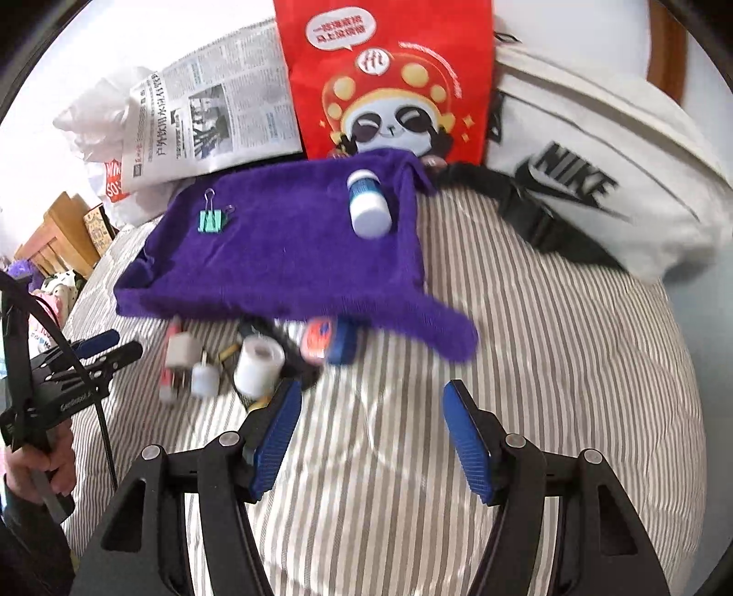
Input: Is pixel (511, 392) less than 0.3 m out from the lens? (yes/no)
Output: Yes.
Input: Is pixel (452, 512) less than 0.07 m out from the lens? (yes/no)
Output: No.
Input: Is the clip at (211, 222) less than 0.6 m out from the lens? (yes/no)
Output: Yes.
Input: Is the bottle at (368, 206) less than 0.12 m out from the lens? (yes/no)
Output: No.
